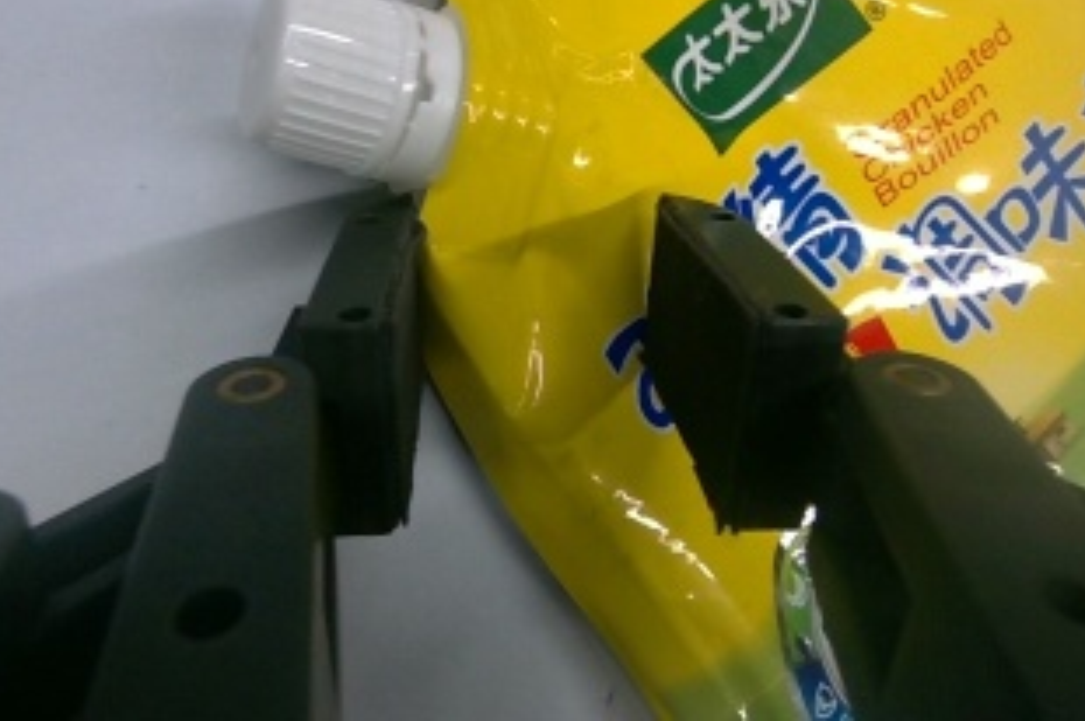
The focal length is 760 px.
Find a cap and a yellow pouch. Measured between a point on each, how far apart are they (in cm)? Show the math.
Cap: pixel (351, 71), depth ≈ 8.3 cm
Yellow pouch: pixel (901, 64), depth ≈ 11.3 cm
Offset in the image plane ≈ 7.8 cm
Depth offset = 11.3 - 8.3 = 3.0 cm
Straight-line distance = sqrt(offset in the image plane^2 + depth offset^2) = sqrt(7.8^2 + 3.0^2) = 8.4 cm
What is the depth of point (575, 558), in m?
0.100
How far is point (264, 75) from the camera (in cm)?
8.3
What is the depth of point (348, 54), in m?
0.083
